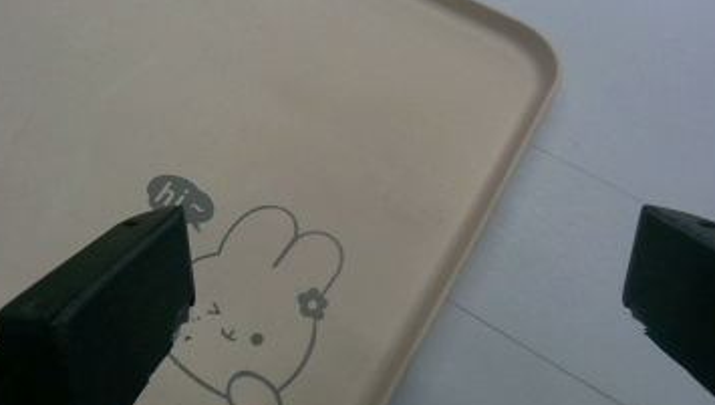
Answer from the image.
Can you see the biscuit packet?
nope
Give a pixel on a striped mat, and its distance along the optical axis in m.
not in the image
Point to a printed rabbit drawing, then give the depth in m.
(252, 331), 0.167 meters
